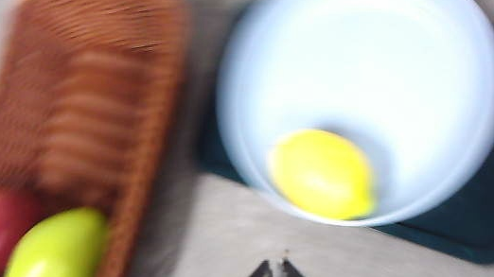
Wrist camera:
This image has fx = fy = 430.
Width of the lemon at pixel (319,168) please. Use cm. 6.9 centimeters or so.
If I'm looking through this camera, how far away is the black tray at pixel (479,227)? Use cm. Somewhere near 28.6 centimeters.
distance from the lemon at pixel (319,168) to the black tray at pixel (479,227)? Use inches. ~4.5 inches
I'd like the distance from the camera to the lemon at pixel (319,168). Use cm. The camera is 27.4 centimeters from the lemon at pixel (319,168).
